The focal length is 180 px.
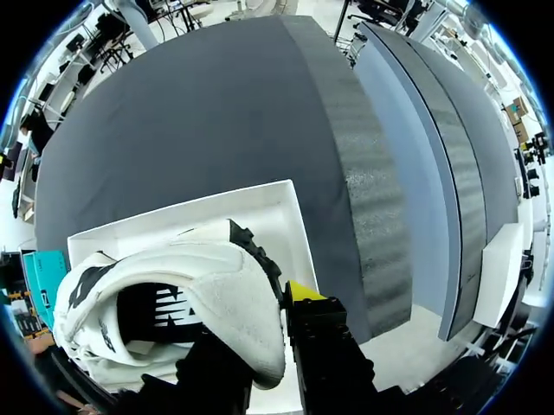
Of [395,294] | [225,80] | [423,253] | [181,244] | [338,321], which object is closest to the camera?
[338,321]

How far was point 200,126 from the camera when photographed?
1.016ft

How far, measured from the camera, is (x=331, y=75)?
327 millimetres

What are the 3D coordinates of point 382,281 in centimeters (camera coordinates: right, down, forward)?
(20.7, 13.5, 29.3)

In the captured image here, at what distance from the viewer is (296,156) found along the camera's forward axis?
1.003 ft

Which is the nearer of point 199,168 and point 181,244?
point 181,244

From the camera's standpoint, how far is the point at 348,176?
1.000 ft

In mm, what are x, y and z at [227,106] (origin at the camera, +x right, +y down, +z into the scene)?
(-97, -211, 314)

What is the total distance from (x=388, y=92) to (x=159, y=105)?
74.0 centimetres

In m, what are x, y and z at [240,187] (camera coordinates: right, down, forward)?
(-0.059, -0.042, 0.301)

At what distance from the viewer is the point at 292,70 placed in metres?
0.324

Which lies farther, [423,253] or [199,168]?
[423,253]

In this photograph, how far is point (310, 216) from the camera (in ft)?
0.977

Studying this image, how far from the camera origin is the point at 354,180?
0.304 metres

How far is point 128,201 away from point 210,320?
0.372 m

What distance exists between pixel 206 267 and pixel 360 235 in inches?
11.20

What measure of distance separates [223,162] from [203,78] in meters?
0.243

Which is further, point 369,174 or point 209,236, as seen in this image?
point 369,174

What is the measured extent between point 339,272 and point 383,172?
0.210 metres

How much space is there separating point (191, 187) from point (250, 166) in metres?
0.112

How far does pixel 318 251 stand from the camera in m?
0.294

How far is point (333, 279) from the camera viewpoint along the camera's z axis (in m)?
0.290

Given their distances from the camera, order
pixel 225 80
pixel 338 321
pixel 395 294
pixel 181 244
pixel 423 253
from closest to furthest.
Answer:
pixel 338 321 → pixel 181 244 → pixel 395 294 → pixel 225 80 → pixel 423 253
